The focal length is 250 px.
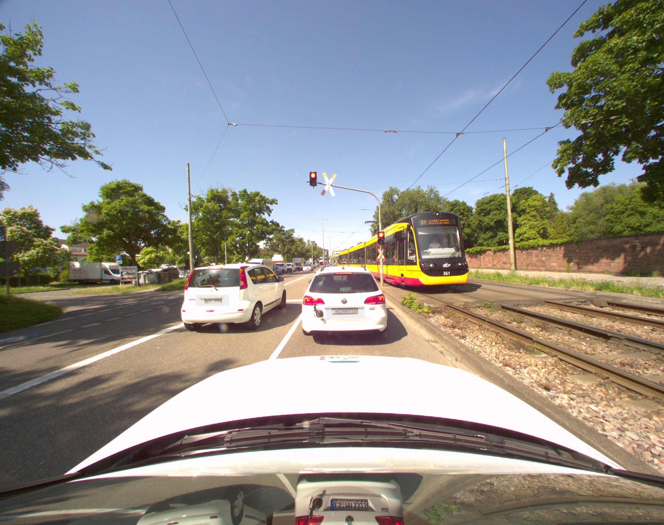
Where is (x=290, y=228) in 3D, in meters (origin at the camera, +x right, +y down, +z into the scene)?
(-10.54, -7.28, 56.44)

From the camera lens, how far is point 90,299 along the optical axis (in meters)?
15.1

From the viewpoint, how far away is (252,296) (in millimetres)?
5705

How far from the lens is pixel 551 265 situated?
17.1 m

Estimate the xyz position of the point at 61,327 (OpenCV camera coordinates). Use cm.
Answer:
(-801, 192, 724)

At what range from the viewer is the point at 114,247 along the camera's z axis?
901 inches

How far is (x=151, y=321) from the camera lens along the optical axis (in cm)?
705

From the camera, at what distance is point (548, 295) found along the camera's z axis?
8.47 m

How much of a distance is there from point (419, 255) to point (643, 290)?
659 cm

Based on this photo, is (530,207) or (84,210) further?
(530,207)

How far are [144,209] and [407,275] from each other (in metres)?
22.8

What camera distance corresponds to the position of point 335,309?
182 inches

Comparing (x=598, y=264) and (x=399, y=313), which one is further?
(x=598, y=264)

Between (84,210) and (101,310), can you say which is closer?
(101,310)

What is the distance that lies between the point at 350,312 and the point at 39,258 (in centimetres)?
4009

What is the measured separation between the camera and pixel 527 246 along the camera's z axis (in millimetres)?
19137

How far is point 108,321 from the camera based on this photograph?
7707mm

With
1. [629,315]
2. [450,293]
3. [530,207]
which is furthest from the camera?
[530,207]

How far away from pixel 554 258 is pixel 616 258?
3773mm

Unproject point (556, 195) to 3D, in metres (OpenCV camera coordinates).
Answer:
(64.59, -19.03, 73.17)

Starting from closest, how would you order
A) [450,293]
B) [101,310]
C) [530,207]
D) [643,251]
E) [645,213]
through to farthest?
1. [450,293]
2. [101,310]
3. [643,251]
4. [645,213]
5. [530,207]

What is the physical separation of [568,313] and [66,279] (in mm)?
57298

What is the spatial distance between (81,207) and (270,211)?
19.0 meters
